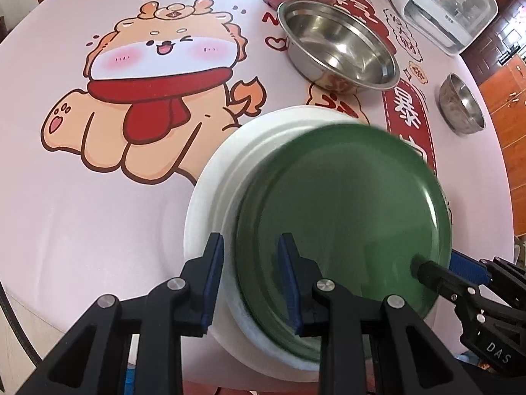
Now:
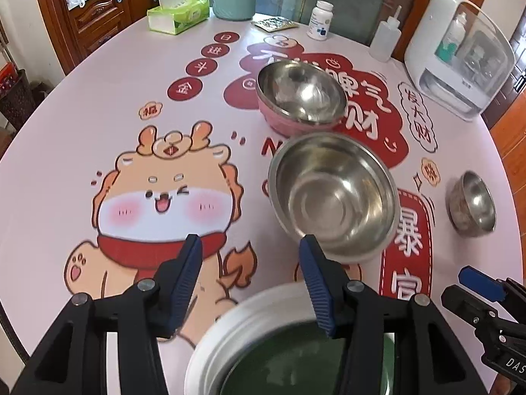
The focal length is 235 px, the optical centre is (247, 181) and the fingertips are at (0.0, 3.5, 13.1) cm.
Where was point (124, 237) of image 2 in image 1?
[119, 77]
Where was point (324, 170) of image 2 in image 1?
[323, 35]
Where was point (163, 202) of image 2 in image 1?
[165, 47]
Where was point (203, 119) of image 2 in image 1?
out of view
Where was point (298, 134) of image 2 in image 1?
out of view
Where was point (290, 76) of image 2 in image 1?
out of view
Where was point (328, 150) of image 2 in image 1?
[327, 20]
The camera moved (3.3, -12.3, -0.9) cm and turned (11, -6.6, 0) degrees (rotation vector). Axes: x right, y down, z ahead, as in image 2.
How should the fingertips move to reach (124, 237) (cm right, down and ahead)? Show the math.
Same point in image 1: (119, 77)
Lens distortion: too large to triangulate
Estimated depth ~ 22.7 cm
Right of the camera ~ -13.5 cm
Down from the camera ~ 6.1 cm
Offset = (right, down, depth) - fingertips = (-13.5, 6.1, 22.7) - (0.0, 3.5, 13.1) = (-13.5, 2.6, 9.6) cm
If I closed now, would that point be between the fingertips? no
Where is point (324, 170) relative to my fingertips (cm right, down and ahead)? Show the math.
Same point in image 1: (323, 35)
Lens distortion: too large to triangulate
Estimated depth ~ 28.1 cm
Right of the camera ~ 9.5 cm
Down from the camera ~ -1.4 cm
Offset = (right, down, depth) - fingertips = (9.5, -1.4, 28.1) - (0.0, 3.5, 13.1) = (9.5, -4.9, 15.0) cm
If I closed now, would that point be between the fingertips? no
